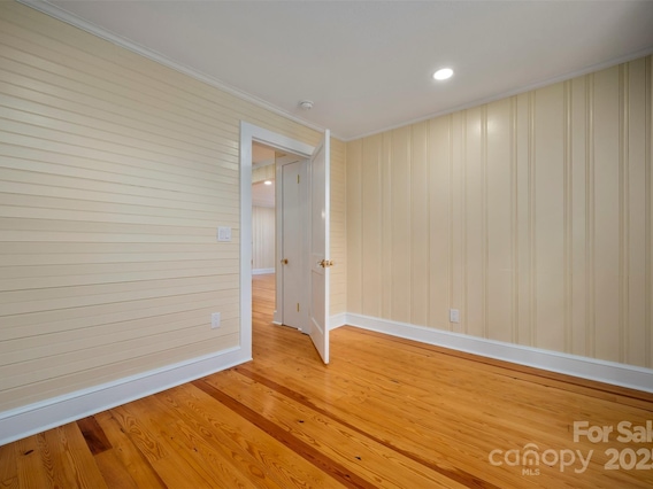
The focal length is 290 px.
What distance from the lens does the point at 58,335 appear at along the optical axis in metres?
1.75

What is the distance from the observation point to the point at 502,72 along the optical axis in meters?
2.40

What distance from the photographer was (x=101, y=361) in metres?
1.91

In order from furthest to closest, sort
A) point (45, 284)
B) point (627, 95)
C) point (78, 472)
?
point (627, 95), point (45, 284), point (78, 472)

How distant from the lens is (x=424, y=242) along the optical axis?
10.6 ft

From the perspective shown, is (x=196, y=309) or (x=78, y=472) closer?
(x=78, y=472)

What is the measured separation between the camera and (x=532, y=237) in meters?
2.60

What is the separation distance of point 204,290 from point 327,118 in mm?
2278

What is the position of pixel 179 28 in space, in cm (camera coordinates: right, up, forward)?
(-97, 143, 191)

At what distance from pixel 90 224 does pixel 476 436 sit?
2.70 meters

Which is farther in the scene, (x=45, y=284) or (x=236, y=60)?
(x=236, y=60)

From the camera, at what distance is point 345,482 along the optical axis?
4.36 feet

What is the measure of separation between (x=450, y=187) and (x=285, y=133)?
1.85 metres

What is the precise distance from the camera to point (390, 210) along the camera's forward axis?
11.6 feet

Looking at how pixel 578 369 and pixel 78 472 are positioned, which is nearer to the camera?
pixel 78 472

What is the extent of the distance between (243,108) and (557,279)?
3186mm

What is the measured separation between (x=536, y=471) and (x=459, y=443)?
1.13ft

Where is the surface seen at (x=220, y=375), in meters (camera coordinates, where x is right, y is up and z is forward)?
(-0.90, -1.11, 2.42)

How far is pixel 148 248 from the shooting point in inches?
83.3

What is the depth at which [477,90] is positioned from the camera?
2664 millimetres

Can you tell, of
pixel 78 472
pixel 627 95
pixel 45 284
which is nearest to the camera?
pixel 78 472

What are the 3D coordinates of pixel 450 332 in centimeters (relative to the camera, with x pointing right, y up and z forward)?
(130, -93, 307)

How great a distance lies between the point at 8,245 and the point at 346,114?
115 inches
